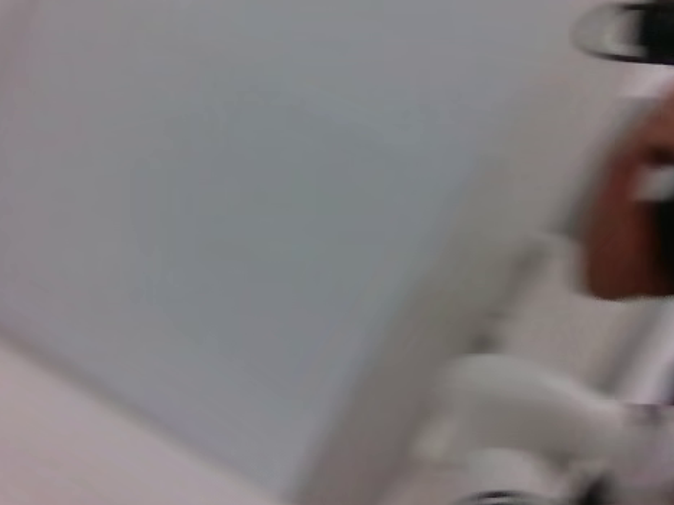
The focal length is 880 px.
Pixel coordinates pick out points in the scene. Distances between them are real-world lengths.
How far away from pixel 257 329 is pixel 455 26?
295 mm

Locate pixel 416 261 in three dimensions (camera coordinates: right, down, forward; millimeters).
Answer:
(65, 8, 731)

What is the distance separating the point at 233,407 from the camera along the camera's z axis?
753 mm

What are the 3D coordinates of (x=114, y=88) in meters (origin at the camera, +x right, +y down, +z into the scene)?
(-0.184, -0.136, 0.718)

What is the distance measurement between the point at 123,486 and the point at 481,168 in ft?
1.210

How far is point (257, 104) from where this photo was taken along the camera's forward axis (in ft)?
2.354

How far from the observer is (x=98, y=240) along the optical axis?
0.737m

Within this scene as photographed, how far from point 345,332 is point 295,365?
0.052 m

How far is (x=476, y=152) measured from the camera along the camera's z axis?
71.7 centimetres

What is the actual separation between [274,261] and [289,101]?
0.133m

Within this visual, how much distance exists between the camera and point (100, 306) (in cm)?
74.5

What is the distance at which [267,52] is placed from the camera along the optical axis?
712mm

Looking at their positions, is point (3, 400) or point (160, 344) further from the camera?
point (160, 344)

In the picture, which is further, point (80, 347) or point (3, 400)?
point (80, 347)

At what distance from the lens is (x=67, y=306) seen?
29.38 inches

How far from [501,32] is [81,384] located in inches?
17.64

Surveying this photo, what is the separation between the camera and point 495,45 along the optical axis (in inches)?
27.78

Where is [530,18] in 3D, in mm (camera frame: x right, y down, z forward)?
(151, -184, 702)

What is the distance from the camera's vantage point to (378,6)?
70.4 cm

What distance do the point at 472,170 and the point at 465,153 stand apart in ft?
0.050
